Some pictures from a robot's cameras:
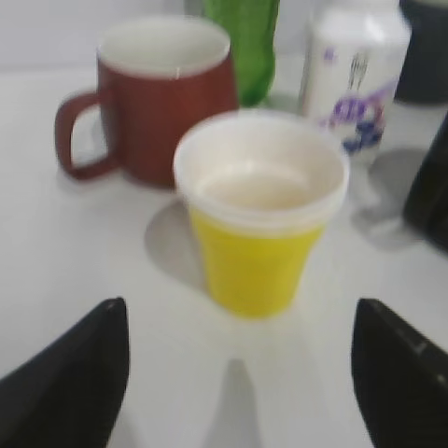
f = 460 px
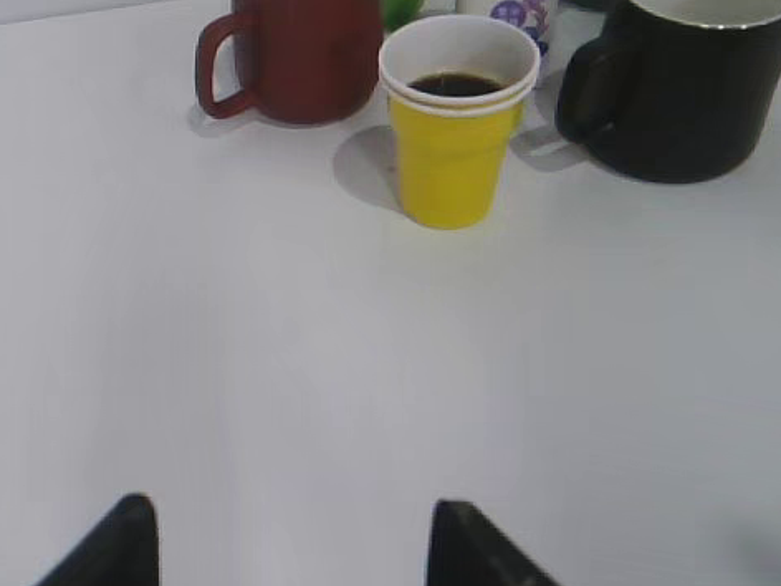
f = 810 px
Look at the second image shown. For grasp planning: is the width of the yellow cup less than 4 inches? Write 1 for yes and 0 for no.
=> 1
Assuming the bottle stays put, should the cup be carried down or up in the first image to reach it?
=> up
